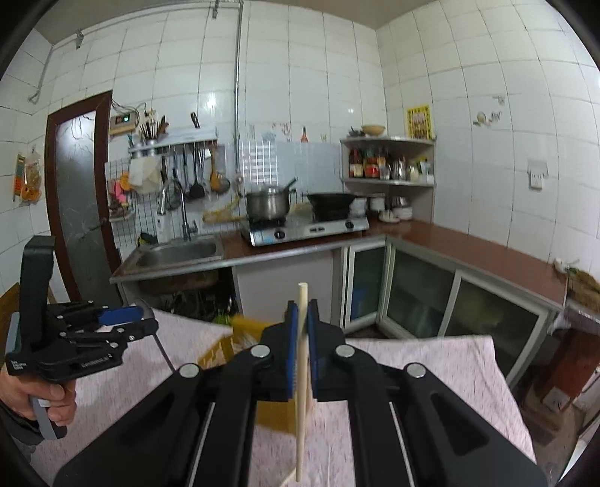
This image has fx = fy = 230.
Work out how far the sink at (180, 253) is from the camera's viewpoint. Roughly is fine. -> Looks like 1.10 m.
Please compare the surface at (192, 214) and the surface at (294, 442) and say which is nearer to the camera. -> It's the surface at (294, 442).
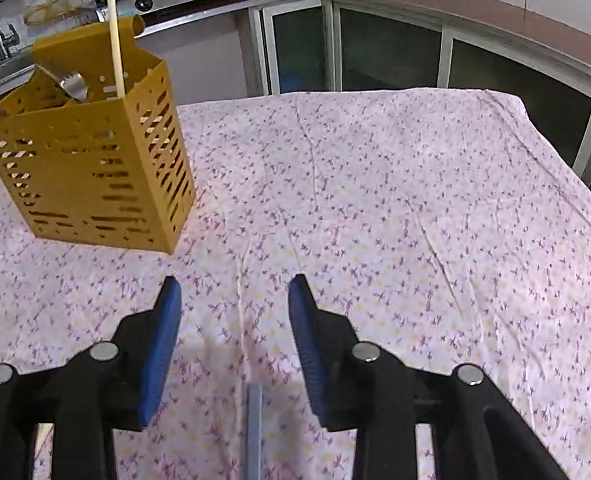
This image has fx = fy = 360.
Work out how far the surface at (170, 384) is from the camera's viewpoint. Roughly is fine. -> Looks like 0.19 m.
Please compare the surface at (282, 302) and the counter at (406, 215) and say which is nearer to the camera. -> It's the surface at (282, 302).
